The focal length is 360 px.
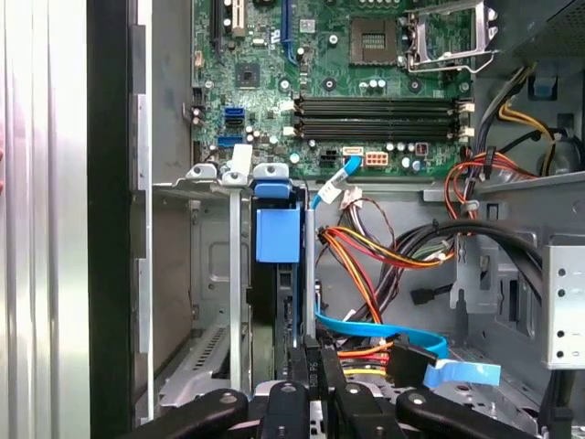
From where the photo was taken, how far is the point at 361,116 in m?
0.312

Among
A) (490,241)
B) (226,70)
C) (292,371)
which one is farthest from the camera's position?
(226,70)

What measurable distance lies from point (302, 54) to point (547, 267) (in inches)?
9.56

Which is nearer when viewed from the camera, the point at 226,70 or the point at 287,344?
the point at 287,344

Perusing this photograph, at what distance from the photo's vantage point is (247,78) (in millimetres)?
314

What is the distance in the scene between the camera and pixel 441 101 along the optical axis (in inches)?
12.28

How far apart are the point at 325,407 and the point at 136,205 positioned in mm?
119

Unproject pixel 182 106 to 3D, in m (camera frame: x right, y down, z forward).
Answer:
(-0.091, -0.097, 0.297)

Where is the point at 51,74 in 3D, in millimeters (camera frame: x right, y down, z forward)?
(-225, -140, 334)

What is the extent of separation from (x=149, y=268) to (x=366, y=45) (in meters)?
0.265

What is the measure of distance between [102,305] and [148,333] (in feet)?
0.080

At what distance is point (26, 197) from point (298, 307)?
0.985ft

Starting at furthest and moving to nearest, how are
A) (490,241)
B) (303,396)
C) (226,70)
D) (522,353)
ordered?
(226,70) > (490,241) > (522,353) > (303,396)

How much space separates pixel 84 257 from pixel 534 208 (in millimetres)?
371

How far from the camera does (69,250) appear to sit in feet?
1.106

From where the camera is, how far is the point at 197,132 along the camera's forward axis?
317 mm

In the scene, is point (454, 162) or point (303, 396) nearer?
point (303, 396)

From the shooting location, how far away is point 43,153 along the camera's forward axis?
33.5 cm

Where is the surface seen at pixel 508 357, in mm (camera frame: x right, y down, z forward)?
(161, 99, 266)

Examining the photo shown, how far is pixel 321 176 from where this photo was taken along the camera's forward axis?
0.326m

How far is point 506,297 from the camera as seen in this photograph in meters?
0.324

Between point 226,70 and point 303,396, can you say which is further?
point 226,70

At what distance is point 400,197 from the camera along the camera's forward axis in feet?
1.079
